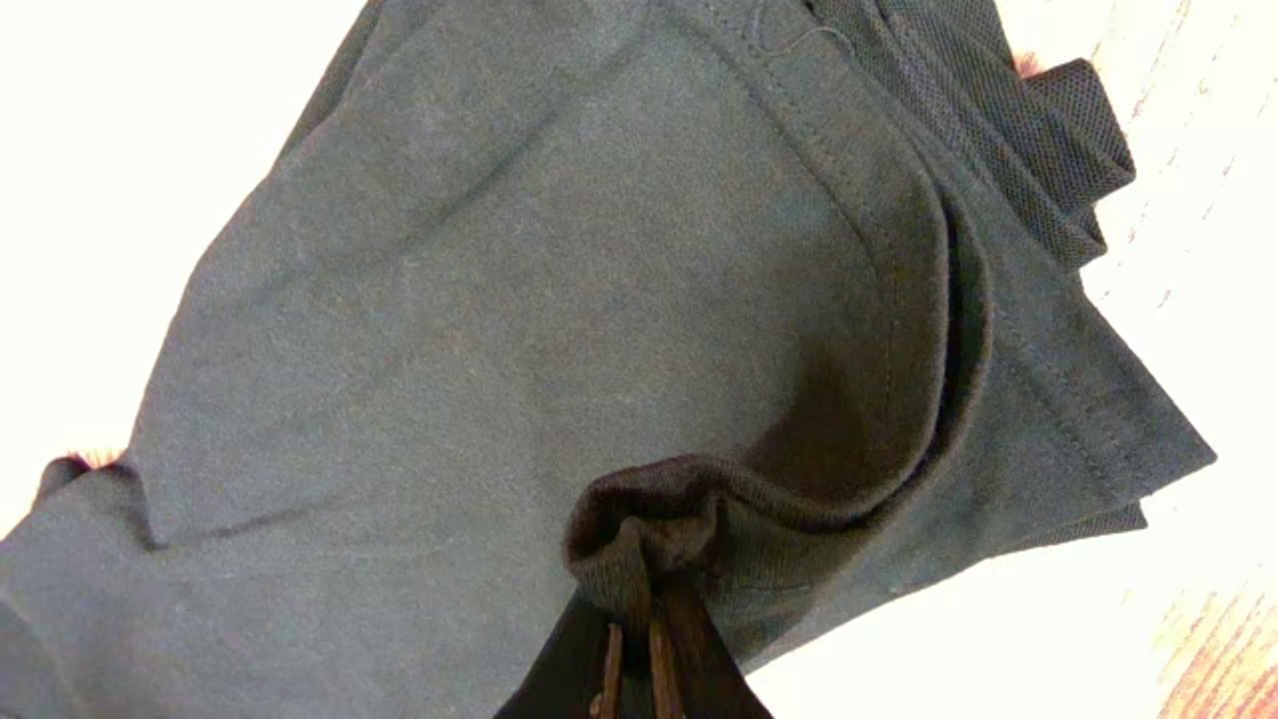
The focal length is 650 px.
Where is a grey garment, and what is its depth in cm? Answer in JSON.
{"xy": [636, 232], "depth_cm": 15.8}
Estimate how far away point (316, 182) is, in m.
0.170
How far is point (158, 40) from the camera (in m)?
0.197
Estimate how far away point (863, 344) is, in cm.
14.9
